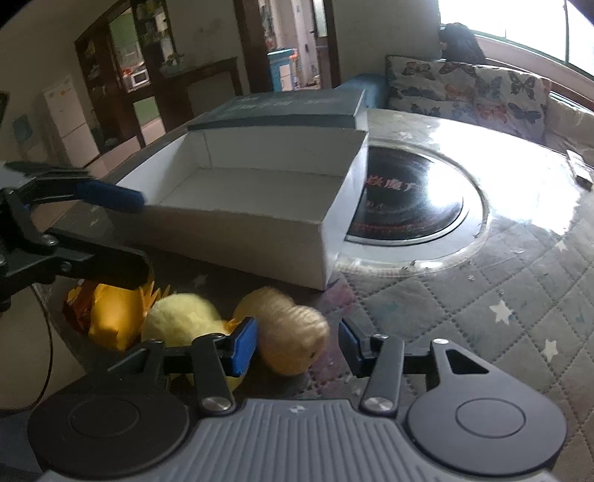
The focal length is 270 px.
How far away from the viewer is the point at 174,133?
0.631m

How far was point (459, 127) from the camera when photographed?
0.464 m

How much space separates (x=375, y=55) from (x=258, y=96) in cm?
163.0

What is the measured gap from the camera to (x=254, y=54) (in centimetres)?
192.9

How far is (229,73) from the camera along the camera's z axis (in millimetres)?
2027

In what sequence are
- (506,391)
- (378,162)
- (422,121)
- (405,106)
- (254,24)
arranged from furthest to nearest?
1. (254,24)
2. (405,106)
3. (422,121)
4. (378,162)
5. (506,391)

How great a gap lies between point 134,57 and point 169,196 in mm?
4430

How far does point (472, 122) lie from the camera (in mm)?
1252

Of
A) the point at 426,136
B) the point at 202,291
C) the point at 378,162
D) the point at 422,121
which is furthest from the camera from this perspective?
the point at 422,121

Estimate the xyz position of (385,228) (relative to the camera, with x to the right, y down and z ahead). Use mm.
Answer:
(90, -26, 271)

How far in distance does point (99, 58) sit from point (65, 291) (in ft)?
14.316

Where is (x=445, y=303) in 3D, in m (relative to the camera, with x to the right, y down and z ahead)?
(0.118, 0.040, 0.196)

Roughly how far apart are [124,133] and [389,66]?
3.597m

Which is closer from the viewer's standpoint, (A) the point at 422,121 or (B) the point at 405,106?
(A) the point at 422,121

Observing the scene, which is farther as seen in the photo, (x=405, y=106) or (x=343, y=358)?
(x=405, y=106)

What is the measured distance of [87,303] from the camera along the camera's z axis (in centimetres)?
21.0

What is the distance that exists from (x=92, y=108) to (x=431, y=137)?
14.748ft

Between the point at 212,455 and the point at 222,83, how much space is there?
2.661 meters

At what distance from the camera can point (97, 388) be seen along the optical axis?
5.3 centimetres

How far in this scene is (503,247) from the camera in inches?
8.94

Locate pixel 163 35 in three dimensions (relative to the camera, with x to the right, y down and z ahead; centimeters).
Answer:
(-145.8, -239.2, 202.5)

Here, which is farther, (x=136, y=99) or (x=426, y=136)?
(x=136, y=99)

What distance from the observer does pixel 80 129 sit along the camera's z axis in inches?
103.29
